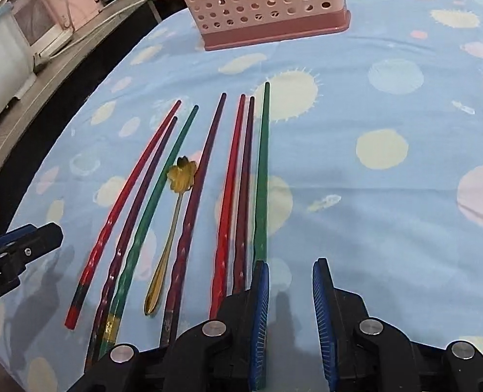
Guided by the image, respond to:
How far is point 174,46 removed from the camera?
0.417 metres

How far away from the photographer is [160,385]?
0.221 feet

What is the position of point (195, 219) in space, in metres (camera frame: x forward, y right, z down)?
(0.208, -0.032, 0.016)

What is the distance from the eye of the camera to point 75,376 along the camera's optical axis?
0.173 m

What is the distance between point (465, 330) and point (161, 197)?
22.2 cm

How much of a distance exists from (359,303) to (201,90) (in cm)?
27.2

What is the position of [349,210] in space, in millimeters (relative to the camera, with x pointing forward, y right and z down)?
(167, 62, 9)

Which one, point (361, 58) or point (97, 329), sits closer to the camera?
point (97, 329)

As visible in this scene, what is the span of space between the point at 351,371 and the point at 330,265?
3.73 inches

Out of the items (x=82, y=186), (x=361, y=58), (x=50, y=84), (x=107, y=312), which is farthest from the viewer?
(x=50, y=84)

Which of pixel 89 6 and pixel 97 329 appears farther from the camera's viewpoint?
pixel 89 6

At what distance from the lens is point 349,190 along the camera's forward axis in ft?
0.571

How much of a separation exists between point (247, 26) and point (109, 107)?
21.0 cm

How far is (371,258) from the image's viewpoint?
14.7 centimetres

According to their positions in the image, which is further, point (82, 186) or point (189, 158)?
point (82, 186)

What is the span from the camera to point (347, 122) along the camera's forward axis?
20.4cm

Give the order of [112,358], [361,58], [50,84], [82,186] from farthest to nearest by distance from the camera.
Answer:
1. [50,84]
2. [82,186]
3. [361,58]
4. [112,358]

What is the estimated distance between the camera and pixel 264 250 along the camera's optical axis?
17.5cm

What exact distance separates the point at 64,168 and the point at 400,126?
0.368m

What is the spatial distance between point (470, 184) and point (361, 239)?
0.253 feet

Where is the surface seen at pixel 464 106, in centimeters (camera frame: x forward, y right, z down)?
(17.1, 16.2, -6.8)

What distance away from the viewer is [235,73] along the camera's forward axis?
0.297m

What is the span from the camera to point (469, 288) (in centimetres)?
11.5
